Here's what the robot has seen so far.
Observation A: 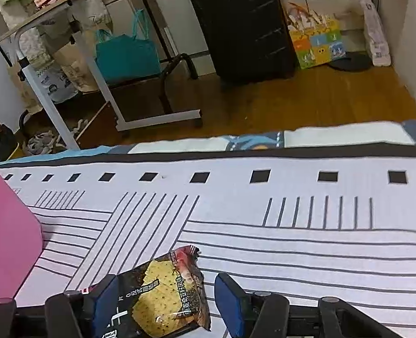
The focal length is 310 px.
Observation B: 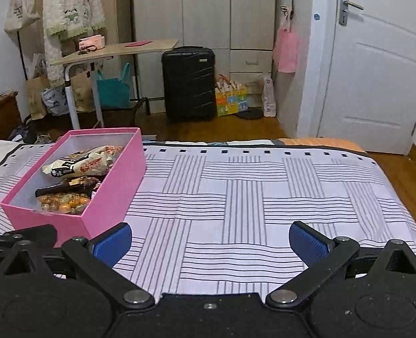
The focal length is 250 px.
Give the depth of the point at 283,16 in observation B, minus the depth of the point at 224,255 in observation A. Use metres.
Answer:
1.157 m
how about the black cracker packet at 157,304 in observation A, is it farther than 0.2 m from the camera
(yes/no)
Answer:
no
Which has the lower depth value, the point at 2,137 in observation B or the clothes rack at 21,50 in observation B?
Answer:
the point at 2,137 in observation B
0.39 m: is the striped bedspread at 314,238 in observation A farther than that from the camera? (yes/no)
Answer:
no
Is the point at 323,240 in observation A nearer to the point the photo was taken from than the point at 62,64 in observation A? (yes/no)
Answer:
yes
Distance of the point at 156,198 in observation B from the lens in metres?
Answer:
0.498 m
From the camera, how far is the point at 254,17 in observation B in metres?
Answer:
1.567 m
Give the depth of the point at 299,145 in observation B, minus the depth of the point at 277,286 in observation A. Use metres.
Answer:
0.490 m
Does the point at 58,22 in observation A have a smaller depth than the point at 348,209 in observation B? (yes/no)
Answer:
no
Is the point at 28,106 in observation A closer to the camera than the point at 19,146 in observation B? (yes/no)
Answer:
no
